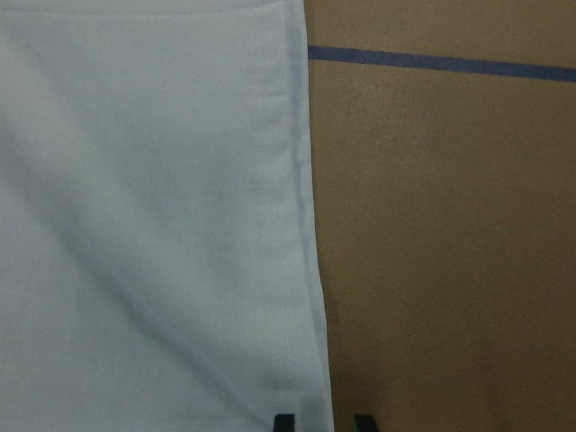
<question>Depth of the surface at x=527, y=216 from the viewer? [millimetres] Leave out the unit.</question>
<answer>216</answer>
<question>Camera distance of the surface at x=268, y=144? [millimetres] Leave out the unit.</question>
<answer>221</answer>
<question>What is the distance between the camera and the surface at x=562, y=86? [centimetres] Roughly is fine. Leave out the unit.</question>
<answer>25</answer>
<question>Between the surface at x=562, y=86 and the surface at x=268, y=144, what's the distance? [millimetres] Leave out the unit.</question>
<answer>181</answer>
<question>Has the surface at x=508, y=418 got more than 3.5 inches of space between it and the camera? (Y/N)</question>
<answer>Y</answer>
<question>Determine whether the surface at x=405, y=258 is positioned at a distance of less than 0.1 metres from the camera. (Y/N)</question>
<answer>N</answer>
